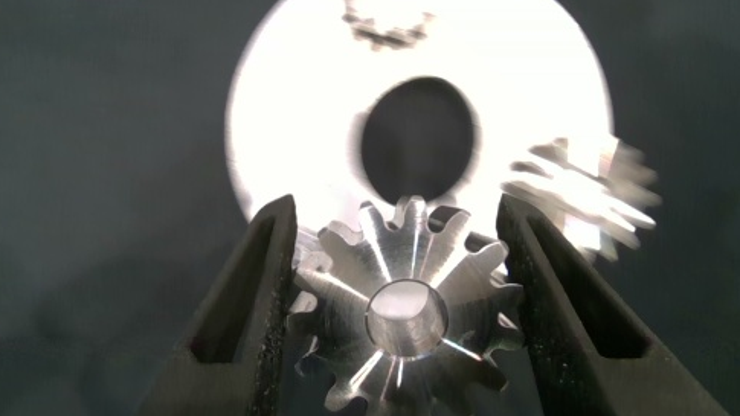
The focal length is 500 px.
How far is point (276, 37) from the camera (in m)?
0.18
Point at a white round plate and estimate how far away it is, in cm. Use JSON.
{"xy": [296, 127], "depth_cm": 18.6}
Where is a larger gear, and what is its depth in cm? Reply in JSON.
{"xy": [400, 326], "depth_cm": 10.0}
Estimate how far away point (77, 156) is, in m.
0.19
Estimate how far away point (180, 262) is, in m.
0.20
